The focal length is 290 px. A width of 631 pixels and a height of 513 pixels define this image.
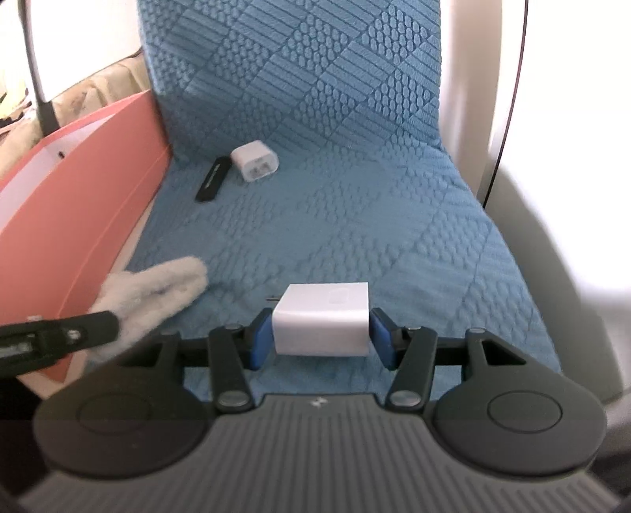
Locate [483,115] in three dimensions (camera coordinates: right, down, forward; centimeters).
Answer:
(26.6, -21.1, 39.1)

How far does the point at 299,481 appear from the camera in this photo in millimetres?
36

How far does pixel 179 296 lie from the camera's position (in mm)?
196

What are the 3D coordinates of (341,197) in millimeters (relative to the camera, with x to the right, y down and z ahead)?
(21, -48, 294)

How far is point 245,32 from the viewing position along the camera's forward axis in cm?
26.6

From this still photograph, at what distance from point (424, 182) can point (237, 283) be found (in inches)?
8.44

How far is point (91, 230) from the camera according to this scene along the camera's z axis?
226 millimetres

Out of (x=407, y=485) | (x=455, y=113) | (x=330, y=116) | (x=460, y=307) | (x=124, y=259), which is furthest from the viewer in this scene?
(x=455, y=113)

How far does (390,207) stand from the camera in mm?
276

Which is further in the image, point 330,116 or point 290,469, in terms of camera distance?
point 330,116

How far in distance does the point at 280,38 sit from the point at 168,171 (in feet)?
0.74

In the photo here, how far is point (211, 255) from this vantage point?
0.25 meters

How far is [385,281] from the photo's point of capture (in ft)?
0.71

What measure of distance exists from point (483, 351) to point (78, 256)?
1.011 ft

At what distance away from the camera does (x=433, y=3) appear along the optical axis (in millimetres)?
231

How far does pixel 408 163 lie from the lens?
1.057ft

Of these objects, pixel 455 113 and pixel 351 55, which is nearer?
pixel 351 55

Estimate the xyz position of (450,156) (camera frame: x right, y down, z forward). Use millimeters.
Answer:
(166, -112, 338)

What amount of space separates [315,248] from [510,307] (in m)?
0.17

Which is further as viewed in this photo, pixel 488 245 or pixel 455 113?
pixel 455 113

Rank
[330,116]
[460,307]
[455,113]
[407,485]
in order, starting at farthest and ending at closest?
1. [455,113]
2. [330,116]
3. [460,307]
4. [407,485]

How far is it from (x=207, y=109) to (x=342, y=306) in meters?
0.32

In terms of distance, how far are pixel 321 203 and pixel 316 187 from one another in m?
0.03
